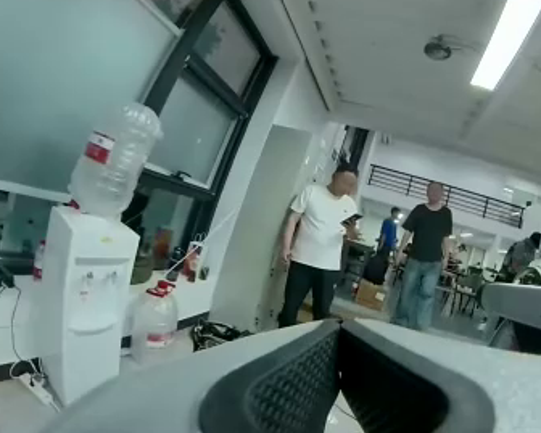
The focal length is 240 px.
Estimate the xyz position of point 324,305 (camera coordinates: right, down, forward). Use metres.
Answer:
(0.406, 0.714, 1.850)

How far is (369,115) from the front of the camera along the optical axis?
3016 millimetres

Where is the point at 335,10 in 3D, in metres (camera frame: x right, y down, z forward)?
(0.468, -1.826, 1.684)

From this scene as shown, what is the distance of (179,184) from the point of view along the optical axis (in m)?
1.92

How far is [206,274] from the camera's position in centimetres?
212.8

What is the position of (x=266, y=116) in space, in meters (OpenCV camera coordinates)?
(-0.064, -0.935, 2.217)

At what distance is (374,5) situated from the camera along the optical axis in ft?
4.74

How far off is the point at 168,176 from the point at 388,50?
7.448 feet

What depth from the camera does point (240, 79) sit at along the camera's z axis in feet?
7.20

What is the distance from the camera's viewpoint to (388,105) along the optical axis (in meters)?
2.78

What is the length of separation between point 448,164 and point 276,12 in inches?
187.24

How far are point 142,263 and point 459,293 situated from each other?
477.9cm

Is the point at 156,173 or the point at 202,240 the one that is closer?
the point at 156,173

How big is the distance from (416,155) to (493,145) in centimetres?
248.6

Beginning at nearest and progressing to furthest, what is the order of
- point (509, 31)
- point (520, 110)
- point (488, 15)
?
point (509, 31)
point (488, 15)
point (520, 110)

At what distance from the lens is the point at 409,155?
4682 millimetres

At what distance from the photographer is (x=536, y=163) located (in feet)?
6.26

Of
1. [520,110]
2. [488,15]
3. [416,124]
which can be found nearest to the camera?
[488,15]

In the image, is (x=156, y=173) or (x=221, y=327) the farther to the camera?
(x=221, y=327)

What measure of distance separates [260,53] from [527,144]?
11.361ft

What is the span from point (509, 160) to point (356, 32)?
2.53 metres

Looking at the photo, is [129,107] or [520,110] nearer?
[129,107]

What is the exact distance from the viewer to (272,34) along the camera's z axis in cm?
194.8
